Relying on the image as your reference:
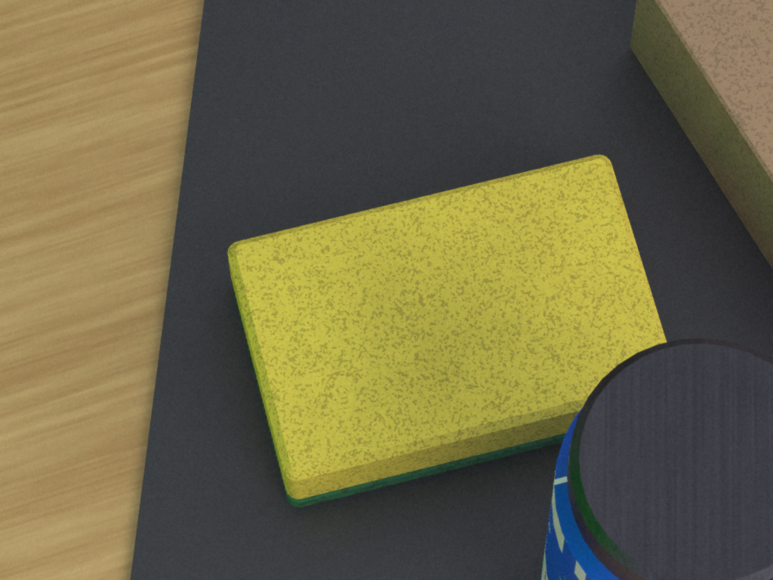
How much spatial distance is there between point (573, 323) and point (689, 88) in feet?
0.234

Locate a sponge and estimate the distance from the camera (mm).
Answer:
[441,326], 790 mm

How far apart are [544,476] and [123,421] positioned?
0.356ft

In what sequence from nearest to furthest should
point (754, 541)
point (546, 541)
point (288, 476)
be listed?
point (754, 541) < point (546, 541) < point (288, 476)

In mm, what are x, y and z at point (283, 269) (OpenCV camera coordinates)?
(-26, -5, 796)

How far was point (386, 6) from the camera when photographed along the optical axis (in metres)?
0.851

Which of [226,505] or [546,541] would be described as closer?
[546,541]

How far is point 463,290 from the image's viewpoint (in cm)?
79.4

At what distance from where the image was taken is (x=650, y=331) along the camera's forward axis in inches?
31.08

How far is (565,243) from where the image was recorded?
0.798 meters

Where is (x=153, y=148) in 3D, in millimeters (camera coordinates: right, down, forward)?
(-62, -37, 839)

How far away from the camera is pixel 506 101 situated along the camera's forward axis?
0.840 m

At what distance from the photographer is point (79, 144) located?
33.04 inches

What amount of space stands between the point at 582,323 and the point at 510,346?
0.062ft

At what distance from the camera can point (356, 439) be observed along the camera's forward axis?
2.559 ft

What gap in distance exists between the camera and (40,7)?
2.801ft
